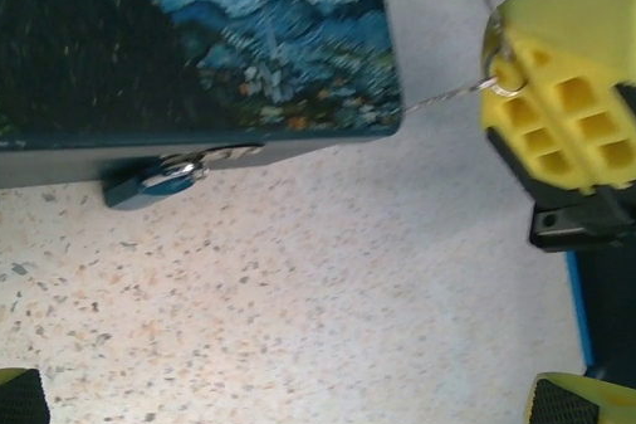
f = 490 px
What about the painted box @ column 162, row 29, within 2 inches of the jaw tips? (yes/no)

no

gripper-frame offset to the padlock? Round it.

left 2 inches / up 0 inches / forward 3 inches

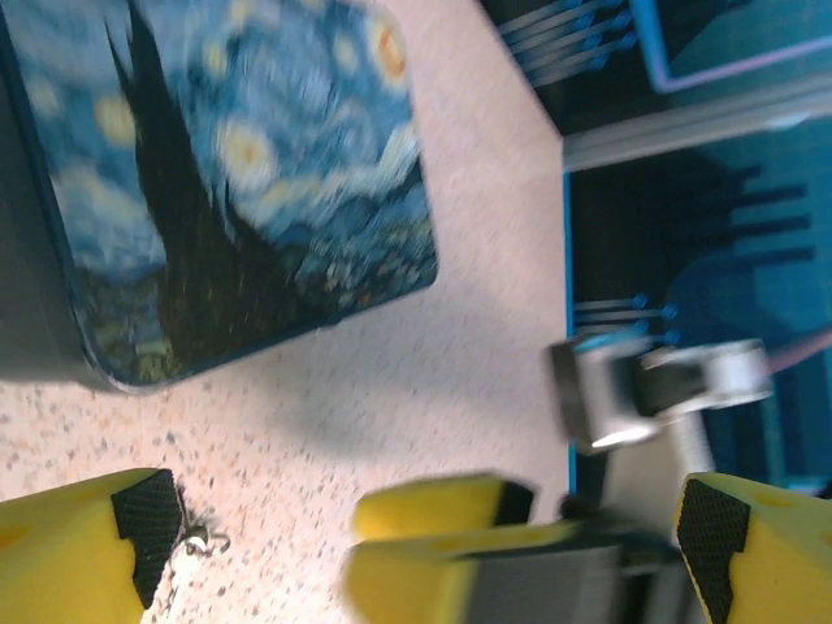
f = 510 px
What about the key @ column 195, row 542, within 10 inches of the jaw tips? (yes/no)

yes

